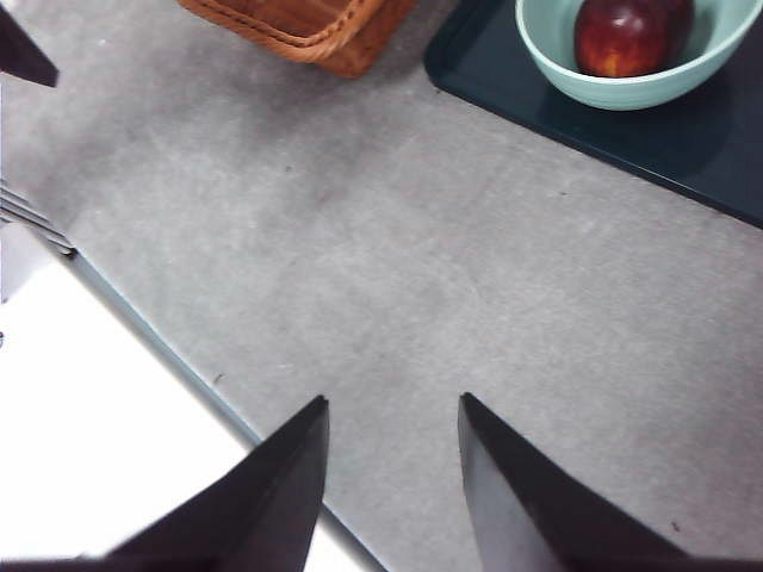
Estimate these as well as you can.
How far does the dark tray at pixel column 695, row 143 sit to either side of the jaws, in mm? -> 166 mm to the right
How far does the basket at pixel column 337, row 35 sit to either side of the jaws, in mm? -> 33 mm to the left
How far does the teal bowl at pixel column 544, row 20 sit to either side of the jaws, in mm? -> 88 mm to the right
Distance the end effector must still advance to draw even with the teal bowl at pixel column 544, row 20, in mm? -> 243 mm
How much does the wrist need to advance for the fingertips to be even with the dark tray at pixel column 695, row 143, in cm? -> 19.8 cm
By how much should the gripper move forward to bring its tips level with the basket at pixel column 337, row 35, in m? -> 0.263 m
